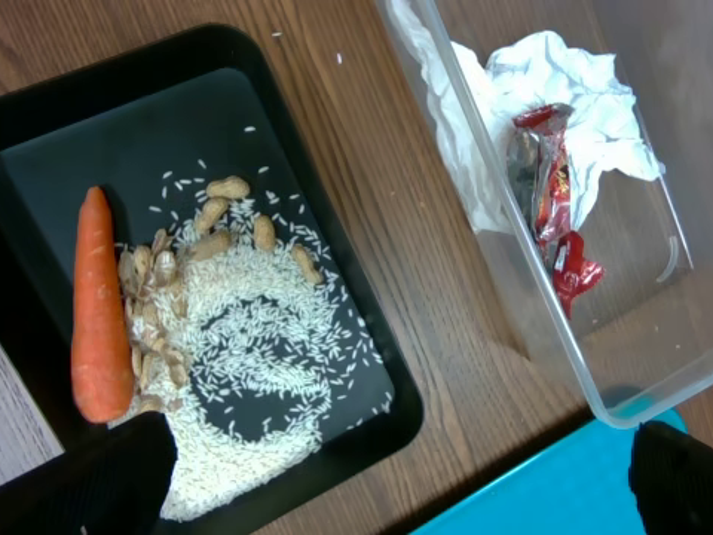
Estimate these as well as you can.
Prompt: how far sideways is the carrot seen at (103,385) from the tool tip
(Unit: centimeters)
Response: 16.9 cm left

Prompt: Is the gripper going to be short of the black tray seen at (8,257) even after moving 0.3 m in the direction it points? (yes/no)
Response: no

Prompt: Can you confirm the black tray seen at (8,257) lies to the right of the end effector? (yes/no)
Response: no

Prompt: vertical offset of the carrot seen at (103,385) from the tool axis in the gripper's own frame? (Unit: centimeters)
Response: 10.4 cm down

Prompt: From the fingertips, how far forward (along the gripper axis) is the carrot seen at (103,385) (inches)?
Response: 5.6 in

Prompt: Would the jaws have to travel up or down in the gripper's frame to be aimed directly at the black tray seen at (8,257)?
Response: down

